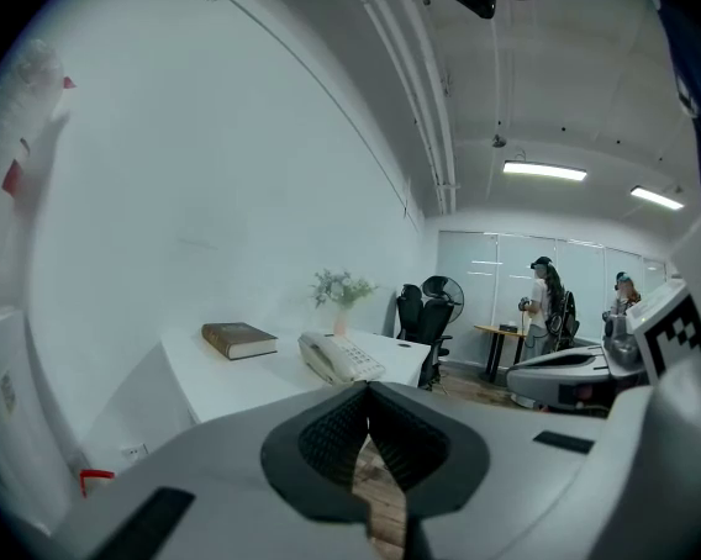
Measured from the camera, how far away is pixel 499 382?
1.959 metres

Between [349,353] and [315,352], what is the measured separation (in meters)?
0.104

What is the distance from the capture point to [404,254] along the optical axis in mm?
2344

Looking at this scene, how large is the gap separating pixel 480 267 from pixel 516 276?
2.202 ft

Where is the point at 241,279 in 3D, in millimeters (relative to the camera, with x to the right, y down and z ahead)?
(-409, -5, 654)

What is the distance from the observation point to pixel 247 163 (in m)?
0.612

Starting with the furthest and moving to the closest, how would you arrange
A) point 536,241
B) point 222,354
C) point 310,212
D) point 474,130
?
point 536,241 → point 474,130 → point 310,212 → point 222,354

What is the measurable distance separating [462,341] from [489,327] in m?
0.549

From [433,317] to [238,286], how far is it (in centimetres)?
127.4

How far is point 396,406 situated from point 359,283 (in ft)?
2.704

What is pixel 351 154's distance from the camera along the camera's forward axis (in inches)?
46.28

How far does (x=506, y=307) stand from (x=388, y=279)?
239.1cm

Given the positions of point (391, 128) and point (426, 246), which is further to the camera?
point (426, 246)

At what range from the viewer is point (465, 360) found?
2.719 m

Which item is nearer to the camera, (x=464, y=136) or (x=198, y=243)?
(x=198, y=243)

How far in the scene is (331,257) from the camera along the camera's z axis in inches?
43.48

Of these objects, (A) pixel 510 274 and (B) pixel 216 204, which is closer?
(B) pixel 216 204

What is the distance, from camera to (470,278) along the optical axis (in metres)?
2.899

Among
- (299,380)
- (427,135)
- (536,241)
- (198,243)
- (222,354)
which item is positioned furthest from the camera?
(536,241)

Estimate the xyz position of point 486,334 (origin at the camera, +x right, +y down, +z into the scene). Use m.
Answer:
(2.313, 0.925, 2.635)

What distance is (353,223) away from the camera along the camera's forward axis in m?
1.279

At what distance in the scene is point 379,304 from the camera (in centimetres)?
178.7

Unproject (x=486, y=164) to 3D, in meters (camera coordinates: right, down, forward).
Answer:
(2.350, -2.077, 2.528)
